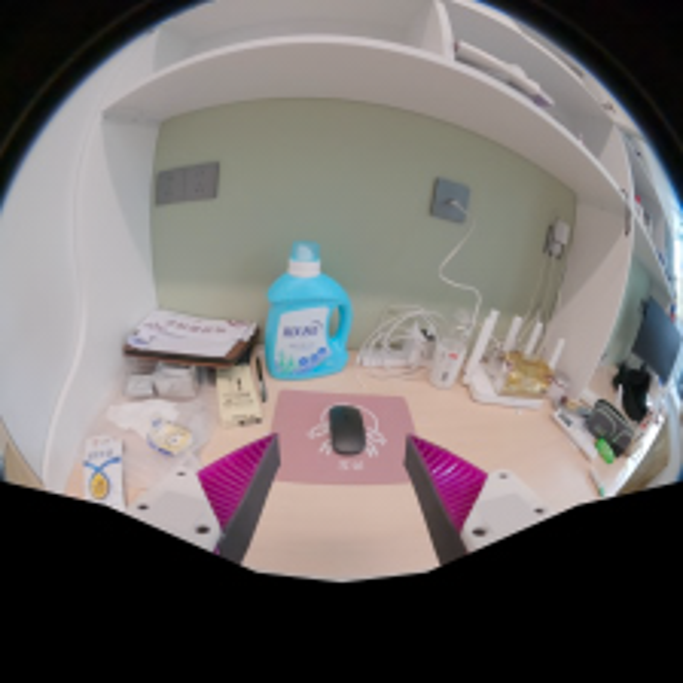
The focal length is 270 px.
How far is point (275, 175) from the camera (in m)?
0.46
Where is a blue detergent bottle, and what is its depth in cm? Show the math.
Pixel: (300, 346)
Edge pixels: (269, 311), (352, 311)
Apparent span = 352 - 269 = 83 px
Real span ≈ 17.0 cm
Depth = focal length * real span / apparent span = 270 * 17.0 / 83 = 55.3 cm
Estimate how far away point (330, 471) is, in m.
0.38
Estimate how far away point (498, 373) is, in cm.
54.5
